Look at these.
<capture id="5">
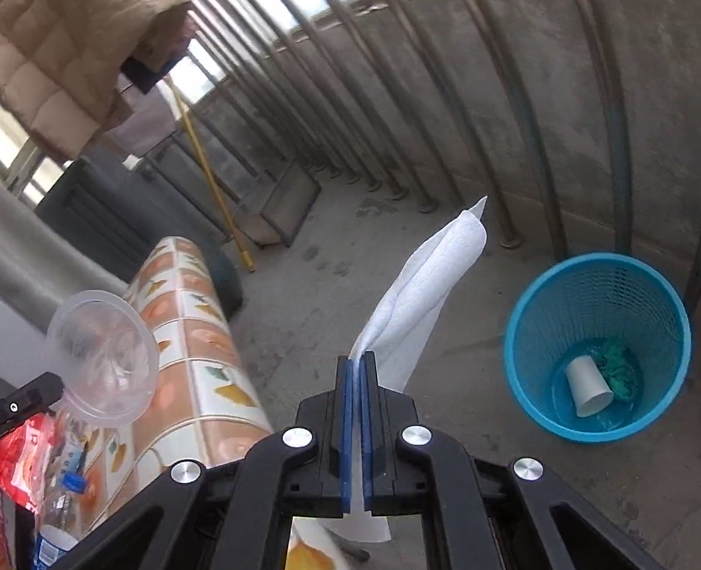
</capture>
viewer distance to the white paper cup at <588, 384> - 46.2 cm
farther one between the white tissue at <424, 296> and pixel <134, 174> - Pixel <134, 174>
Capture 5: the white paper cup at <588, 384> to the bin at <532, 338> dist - 13.7 cm
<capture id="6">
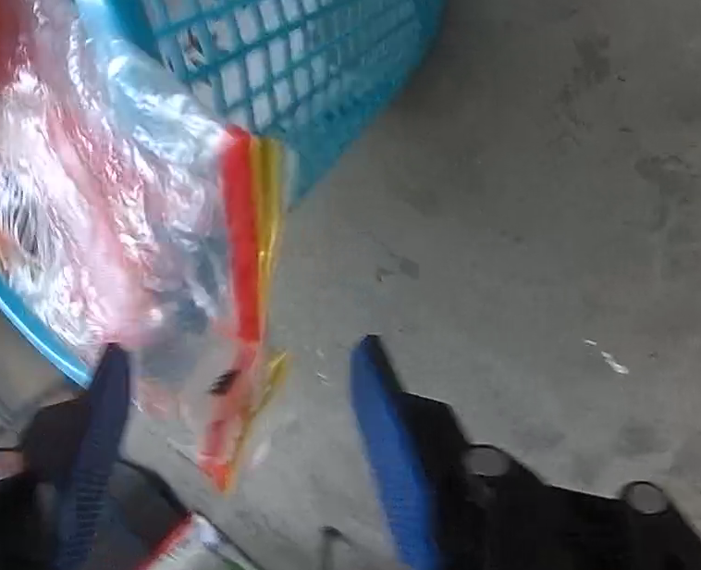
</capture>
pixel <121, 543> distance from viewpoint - 108.0 cm
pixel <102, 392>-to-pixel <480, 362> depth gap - 29.8 cm
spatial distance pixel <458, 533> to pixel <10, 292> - 24.3 cm
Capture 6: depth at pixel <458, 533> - 7.7 cm
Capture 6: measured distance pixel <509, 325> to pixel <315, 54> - 25.3 cm
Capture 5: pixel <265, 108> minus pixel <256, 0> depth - 70.6 cm
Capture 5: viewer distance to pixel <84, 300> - 17.7 cm
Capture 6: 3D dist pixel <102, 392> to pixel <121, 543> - 121.0 cm
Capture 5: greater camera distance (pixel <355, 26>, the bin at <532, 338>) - Pixel <355, 26>
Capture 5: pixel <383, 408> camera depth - 9.2 cm
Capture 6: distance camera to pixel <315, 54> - 15.3 cm
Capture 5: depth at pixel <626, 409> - 41.7 cm
